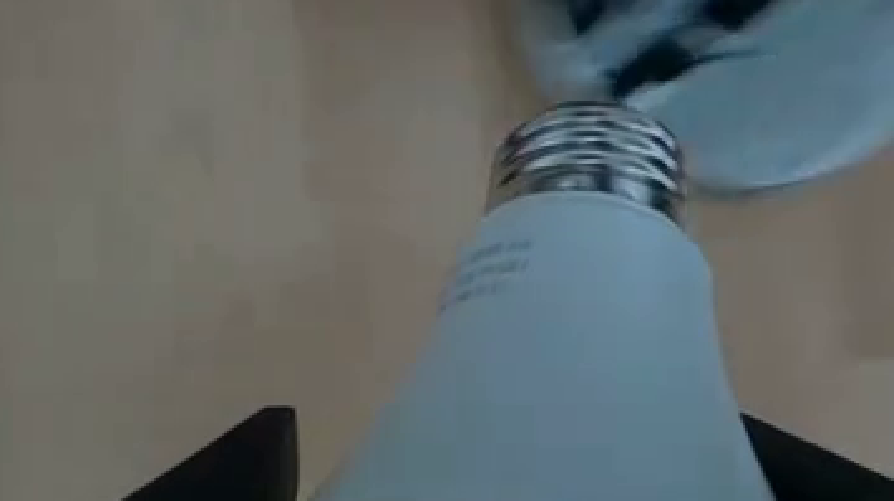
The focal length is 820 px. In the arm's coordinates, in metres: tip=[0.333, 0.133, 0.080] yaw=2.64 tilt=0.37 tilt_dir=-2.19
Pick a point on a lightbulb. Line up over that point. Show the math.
Lightbulb: at (582, 368)
Spot straight below the gripper: (501, 436)
Offset right in the image ≈ 0.002 m
Offset up in the image ≈ 0.013 m
Image right, in the arm's axes = (cos(yaw), sin(yaw)) = (cos(2.64), sin(2.64)) = (-0.877, 0.481)
Image up, in the arm's axes = (-sin(yaw), cos(yaw)) = (-0.481, -0.877)
Move = offset right × image right + offset up × image up = 0.002 × (-0.877, 0.481) + 0.013 × (-0.481, -0.877) = (-0.008, -0.010) m
Goal = tip + move = (0.333, 0.133) + (-0.008, -0.010) = (0.325, 0.123) m
Distance to move = √((-0.008)² + (-0.010)²) = 0.013 m
Already lined up (within 0.02 m)? 0.013 < 0.02, so yes
